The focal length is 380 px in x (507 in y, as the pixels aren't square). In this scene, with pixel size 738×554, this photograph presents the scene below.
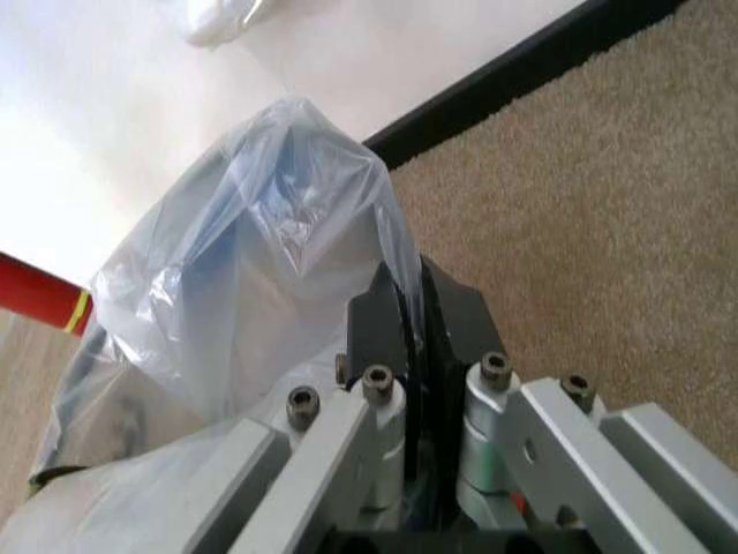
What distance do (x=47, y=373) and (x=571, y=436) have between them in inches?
52.74

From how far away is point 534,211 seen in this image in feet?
1.228

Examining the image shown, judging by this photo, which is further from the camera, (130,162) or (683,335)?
(130,162)

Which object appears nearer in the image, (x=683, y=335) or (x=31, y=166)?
(x=683, y=335)

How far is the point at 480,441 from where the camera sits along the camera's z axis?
9.0cm

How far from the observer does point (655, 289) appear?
0.983 feet

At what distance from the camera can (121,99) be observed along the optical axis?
0.439 meters

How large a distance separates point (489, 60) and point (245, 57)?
262 mm

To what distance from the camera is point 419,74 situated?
413 millimetres

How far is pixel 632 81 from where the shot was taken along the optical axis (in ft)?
1.167

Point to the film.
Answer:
(254,287)

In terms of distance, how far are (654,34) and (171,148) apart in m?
0.556

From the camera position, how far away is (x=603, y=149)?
0.354 metres

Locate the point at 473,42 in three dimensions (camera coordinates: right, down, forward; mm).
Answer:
(111, -183, 383)

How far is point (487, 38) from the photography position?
0.380 m

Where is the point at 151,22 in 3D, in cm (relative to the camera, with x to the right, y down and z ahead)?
(-21.4, -19.3, 37.2)

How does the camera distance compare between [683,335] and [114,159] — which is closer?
[683,335]

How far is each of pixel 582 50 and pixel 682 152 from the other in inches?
4.87
